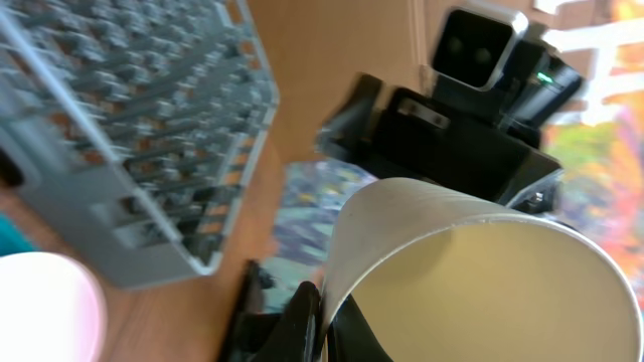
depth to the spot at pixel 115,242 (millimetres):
316
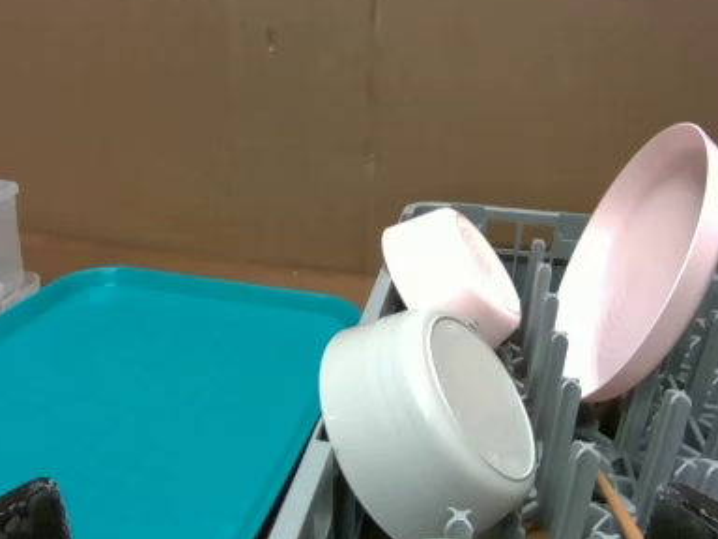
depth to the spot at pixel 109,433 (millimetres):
394
